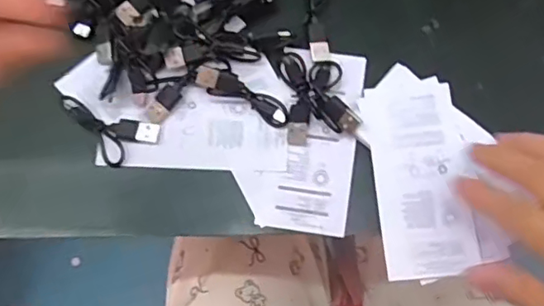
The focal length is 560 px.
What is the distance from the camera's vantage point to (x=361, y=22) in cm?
38.0

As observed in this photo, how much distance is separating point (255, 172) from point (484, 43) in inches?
6.94

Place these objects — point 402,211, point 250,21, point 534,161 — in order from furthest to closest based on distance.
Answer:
1. point 250,21
2. point 402,211
3. point 534,161

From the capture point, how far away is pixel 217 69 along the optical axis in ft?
1.17

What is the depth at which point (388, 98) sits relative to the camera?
1.160 feet

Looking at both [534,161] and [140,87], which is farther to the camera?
[140,87]

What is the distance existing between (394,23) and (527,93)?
100mm

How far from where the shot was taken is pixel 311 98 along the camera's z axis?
358 mm

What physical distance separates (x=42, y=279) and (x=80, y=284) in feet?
0.22

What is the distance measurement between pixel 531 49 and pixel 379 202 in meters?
0.15

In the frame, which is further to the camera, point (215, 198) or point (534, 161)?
point (215, 198)

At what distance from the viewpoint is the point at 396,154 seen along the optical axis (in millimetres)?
344

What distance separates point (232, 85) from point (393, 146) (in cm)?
10.9

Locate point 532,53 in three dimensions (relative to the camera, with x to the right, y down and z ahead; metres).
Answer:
(0.175, -0.067, 0.365)

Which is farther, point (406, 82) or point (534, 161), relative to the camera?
point (406, 82)

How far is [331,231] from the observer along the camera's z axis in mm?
341

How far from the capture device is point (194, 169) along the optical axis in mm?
357

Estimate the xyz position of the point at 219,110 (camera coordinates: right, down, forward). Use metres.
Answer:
(-0.034, -0.028, 0.365)

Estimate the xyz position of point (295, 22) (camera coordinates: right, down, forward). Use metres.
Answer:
(0.016, -0.089, 0.380)

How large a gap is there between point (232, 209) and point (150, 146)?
0.216 feet

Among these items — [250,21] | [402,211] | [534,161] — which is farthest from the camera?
[250,21]

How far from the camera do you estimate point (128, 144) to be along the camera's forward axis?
35.9 centimetres

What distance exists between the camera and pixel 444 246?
326mm
